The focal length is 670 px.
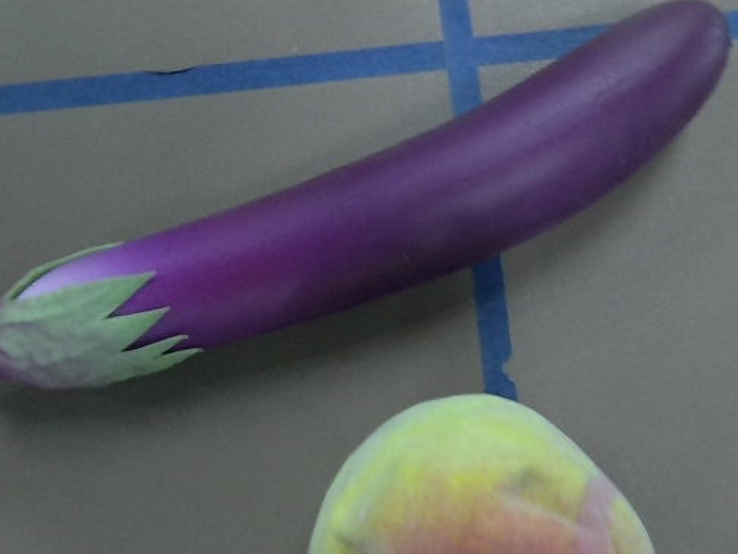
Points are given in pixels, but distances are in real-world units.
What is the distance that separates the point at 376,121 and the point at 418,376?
84 mm

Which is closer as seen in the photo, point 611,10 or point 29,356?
point 29,356

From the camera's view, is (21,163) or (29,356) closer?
(29,356)

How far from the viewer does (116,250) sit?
18.8cm

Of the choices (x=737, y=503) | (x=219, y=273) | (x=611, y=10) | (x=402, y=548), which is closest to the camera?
(x=402, y=548)

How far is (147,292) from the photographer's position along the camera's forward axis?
17.8 centimetres

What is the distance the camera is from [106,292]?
17.9 centimetres

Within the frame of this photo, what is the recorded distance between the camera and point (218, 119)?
22.3 centimetres

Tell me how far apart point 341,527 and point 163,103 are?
0.15m

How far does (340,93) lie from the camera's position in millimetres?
222

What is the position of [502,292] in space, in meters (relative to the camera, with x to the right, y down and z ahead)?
(0.042, 0.005, 0.211)

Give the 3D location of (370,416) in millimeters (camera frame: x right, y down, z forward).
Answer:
(0, 44, 208)

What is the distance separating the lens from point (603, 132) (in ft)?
0.59

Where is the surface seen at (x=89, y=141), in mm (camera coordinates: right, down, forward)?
(-91, -44, 224)

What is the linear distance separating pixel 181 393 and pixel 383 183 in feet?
0.30

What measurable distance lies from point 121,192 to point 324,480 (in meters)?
0.11

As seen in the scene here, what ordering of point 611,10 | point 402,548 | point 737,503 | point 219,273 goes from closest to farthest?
point 402,548 < point 219,273 < point 737,503 < point 611,10

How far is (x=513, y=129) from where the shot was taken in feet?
0.59

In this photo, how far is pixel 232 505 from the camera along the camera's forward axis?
20.6 cm

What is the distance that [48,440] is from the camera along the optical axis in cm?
21.2

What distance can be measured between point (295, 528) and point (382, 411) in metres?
0.04

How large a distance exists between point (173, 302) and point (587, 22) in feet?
0.53

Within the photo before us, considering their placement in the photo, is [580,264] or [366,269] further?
[580,264]
